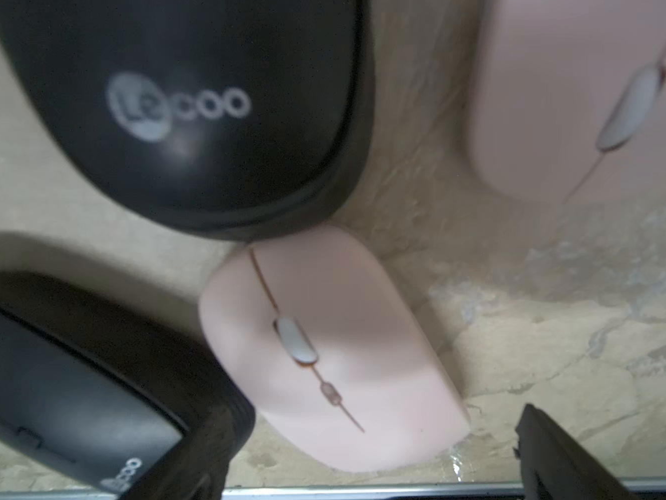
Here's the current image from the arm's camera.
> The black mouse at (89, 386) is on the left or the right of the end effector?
left
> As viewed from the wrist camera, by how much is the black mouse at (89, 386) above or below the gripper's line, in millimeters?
16 up
